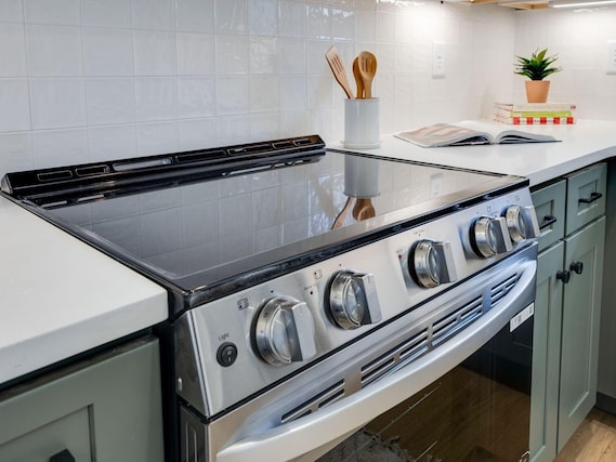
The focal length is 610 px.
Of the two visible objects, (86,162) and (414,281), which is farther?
(86,162)

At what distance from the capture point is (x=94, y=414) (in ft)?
2.00

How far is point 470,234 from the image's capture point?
40.5 inches

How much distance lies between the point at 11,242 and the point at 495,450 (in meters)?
0.97

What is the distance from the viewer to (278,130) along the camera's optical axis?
1.55 m

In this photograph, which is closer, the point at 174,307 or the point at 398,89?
the point at 174,307

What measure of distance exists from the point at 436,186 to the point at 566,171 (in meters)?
0.45

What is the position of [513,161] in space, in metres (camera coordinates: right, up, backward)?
(0.47, 0.16, -1.39)

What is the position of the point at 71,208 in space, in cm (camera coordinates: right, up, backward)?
(-38, 4, -99)

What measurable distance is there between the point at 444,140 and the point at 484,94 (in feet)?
2.64

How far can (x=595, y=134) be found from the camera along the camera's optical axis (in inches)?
73.0

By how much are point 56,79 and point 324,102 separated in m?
0.74

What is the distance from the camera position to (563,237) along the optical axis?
1.49 metres

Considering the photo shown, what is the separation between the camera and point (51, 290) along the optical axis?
2.05 ft

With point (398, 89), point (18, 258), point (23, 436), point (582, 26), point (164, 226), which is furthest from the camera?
point (582, 26)

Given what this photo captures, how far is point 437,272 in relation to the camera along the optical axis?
91 cm

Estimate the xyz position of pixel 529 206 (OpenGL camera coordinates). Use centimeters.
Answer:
(43, 5, -119)

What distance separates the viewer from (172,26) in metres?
1.28

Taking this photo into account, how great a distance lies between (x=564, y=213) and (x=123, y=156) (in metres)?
1.03

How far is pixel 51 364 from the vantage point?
0.56m

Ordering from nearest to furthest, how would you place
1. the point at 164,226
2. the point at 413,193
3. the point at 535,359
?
the point at 164,226 → the point at 413,193 → the point at 535,359

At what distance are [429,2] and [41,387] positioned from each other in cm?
177

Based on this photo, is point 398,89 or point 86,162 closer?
point 86,162
